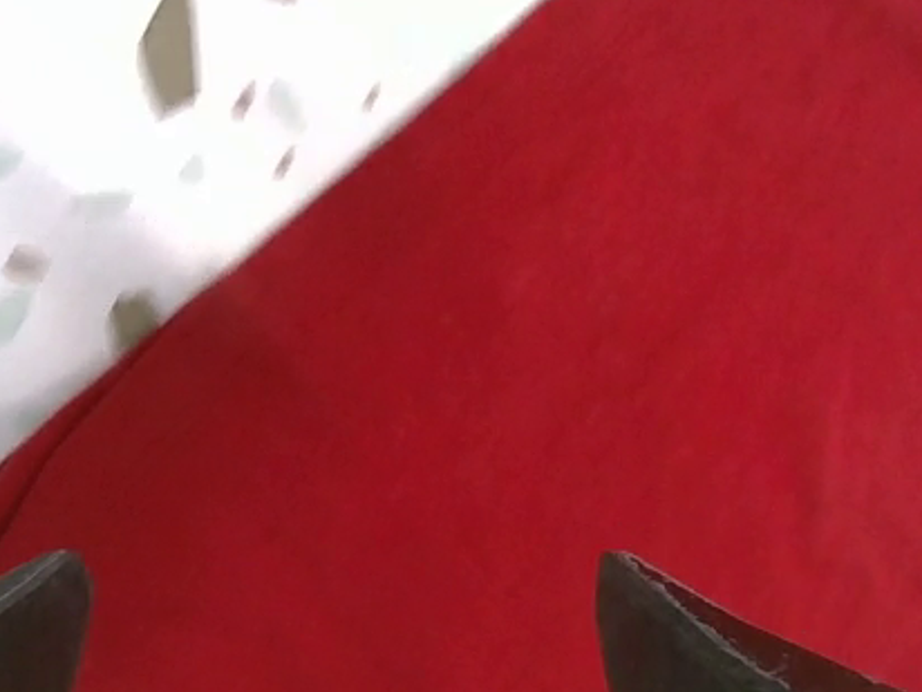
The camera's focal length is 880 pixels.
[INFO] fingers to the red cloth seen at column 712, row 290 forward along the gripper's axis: 13.0 centimeters.
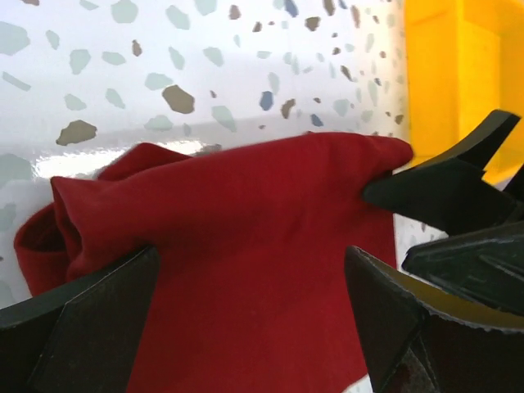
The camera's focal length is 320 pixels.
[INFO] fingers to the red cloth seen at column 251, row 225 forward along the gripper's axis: 3.4 centimeters.
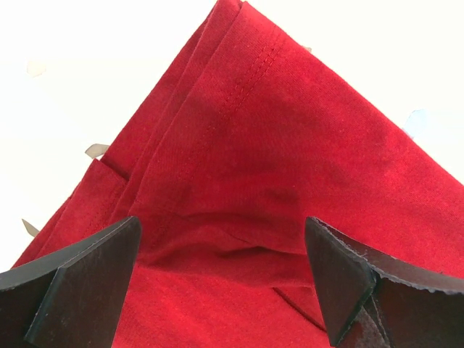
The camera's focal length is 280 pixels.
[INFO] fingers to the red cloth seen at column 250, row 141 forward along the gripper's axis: 3.5 centimeters.
